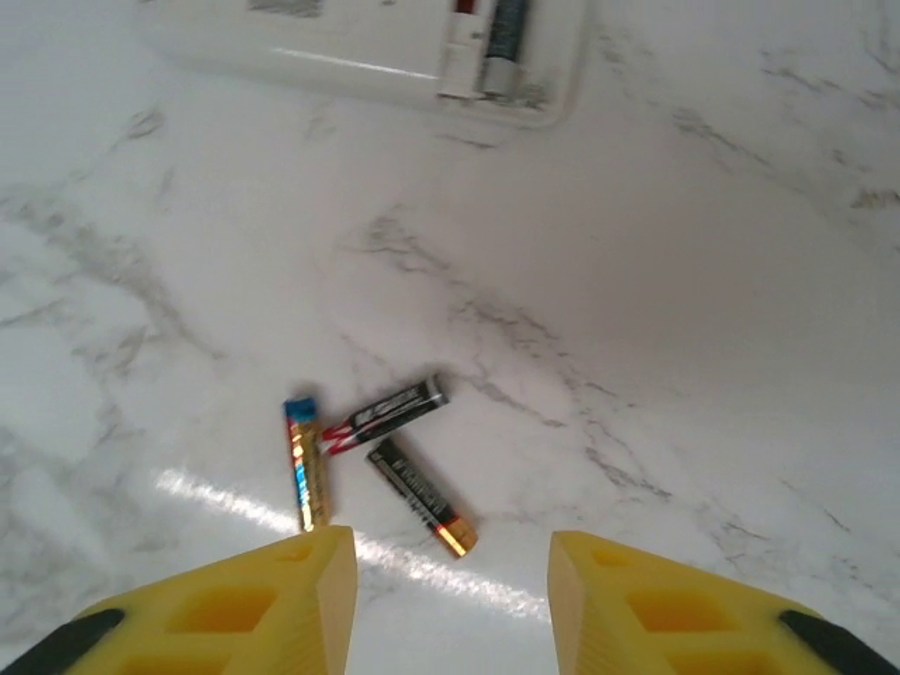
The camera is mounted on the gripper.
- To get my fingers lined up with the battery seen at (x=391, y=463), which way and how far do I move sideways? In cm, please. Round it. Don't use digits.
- Two centimetres left.
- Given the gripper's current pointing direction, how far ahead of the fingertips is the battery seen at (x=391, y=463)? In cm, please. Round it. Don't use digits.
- Seven centimetres.
